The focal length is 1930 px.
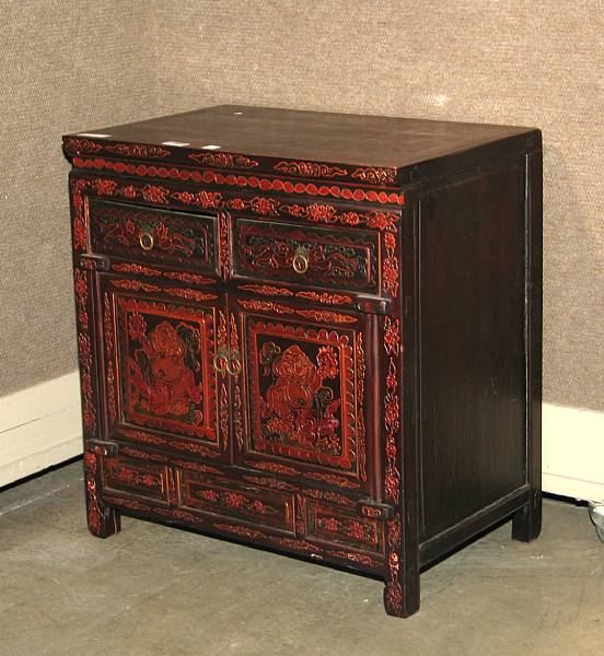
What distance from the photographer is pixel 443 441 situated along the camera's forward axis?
3.86 meters

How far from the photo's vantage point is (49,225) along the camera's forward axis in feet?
15.7

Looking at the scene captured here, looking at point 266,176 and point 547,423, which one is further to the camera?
point 547,423

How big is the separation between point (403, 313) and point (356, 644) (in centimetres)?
65

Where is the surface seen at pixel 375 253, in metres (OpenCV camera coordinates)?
(0.14, -0.14, 3.58)

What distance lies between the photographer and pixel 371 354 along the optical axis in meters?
3.66

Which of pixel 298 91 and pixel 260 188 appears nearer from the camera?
pixel 260 188

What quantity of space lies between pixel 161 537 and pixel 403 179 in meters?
1.27

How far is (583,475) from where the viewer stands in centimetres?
443

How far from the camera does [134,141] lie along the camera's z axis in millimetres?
3994

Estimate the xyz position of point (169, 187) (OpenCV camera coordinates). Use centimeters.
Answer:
(-27, -29, 395)

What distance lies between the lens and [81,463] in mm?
5089

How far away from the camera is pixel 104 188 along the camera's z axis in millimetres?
4070

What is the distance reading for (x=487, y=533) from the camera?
434 centimetres

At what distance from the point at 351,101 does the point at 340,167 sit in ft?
3.24

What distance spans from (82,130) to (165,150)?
989mm

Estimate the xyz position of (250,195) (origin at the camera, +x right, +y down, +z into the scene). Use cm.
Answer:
(-10, -26, 378)

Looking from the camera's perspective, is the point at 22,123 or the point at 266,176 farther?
the point at 22,123

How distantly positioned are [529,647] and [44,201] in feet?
5.86

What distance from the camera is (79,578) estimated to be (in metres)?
4.12

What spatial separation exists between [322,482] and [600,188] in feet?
2.99
